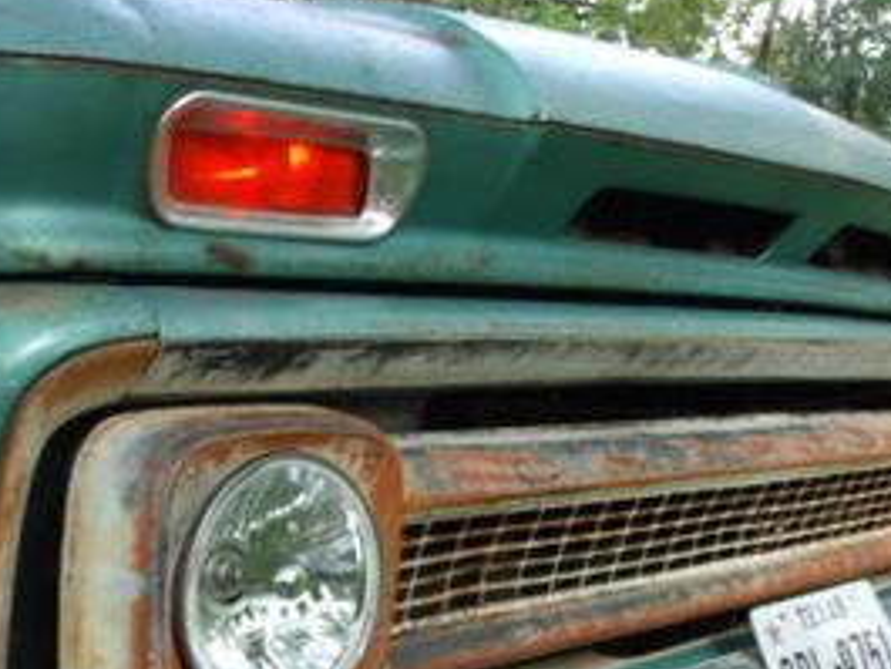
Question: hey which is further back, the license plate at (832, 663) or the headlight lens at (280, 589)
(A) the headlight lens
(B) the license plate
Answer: B

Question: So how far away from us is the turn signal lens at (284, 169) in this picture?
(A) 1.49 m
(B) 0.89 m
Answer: A

